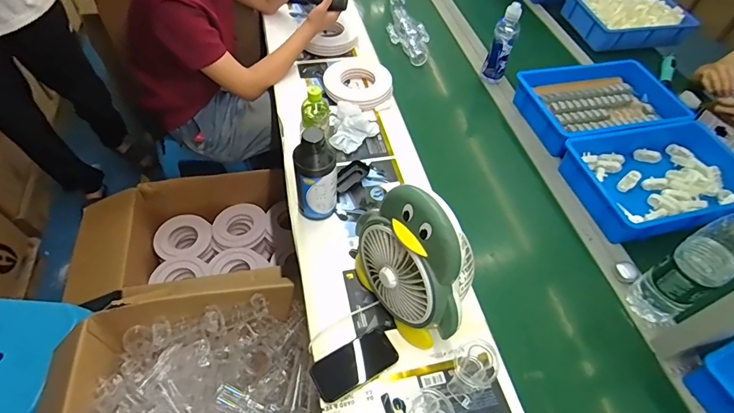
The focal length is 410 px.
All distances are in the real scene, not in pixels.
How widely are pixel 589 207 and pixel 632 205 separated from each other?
17.0 cm

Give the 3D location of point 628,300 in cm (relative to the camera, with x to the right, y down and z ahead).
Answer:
(55.3, 19.9, 87.6)

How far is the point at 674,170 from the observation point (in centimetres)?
109.1

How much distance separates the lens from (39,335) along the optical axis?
101.4cm

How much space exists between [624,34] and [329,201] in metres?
1.238

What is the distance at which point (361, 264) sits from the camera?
0.811m

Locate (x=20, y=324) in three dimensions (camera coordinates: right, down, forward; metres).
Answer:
(-0.854, 0.290, 1.019)

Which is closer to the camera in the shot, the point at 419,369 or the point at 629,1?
the point at 419,369

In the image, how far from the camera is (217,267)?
143.9cm

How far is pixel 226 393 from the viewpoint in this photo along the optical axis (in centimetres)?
86.3

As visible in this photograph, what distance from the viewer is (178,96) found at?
1221 mm

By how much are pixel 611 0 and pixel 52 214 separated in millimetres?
2332

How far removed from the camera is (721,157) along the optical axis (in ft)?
3.515

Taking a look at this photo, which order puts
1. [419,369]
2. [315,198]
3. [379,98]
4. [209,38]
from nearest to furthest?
[419,369], [315,198], [209,38], [379,98]

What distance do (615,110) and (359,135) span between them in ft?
2.454

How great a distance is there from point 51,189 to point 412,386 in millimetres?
1850

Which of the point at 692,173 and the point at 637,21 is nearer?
the point at 692,173

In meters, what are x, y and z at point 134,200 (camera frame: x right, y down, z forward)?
(-0.789, -0.019, 1.402)

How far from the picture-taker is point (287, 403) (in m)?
0.905

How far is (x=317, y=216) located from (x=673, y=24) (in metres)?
1.498

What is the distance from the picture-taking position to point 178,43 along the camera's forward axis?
1.040 meters

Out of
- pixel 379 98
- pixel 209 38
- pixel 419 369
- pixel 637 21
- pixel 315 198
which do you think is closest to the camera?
pixel 419 369

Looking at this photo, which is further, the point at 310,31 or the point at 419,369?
the point at 310,31
